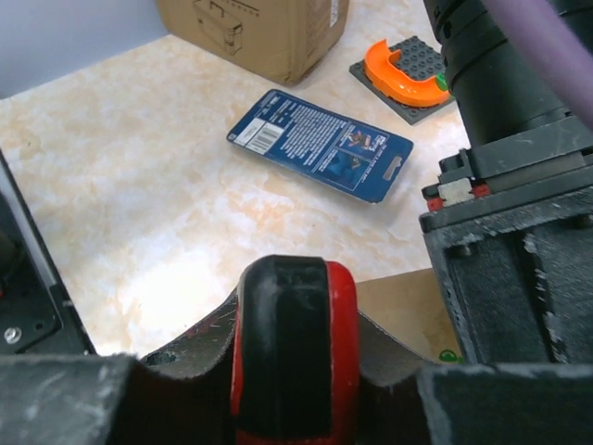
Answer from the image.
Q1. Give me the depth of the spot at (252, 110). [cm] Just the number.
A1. 49.6

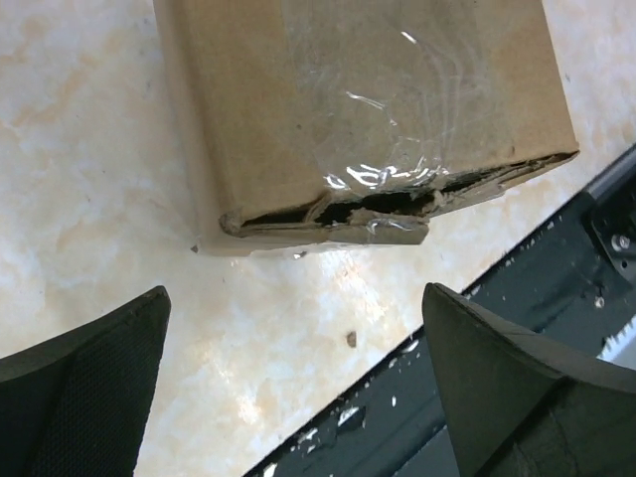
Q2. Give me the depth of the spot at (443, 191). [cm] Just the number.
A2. 10.7

